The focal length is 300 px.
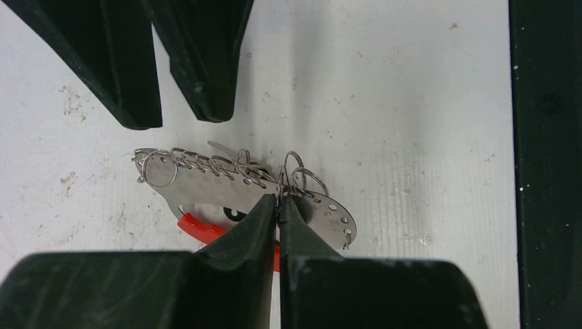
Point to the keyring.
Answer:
(206, 186)

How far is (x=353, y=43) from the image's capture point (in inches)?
8.92

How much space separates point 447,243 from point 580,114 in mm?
126

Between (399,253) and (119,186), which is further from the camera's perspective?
(119,186)

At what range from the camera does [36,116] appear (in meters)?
0.26

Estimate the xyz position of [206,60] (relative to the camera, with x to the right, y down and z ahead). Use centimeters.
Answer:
(-2.7, -3.5, 9.6)

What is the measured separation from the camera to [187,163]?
0.582 feet

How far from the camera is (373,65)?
0.22 metres

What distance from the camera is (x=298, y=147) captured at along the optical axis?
226mm

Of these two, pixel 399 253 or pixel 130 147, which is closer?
pixel 399 253

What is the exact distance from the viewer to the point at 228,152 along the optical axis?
231 millimetres

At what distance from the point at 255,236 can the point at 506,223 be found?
7.72 inches

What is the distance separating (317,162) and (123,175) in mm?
160

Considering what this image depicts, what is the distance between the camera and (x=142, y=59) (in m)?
0.12

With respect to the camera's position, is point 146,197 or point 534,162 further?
point 146,197

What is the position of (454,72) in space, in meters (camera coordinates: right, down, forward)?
(0.120, -0.070, 0.215)

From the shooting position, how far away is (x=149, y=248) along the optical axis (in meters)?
0.24

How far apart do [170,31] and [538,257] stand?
0.25 metres
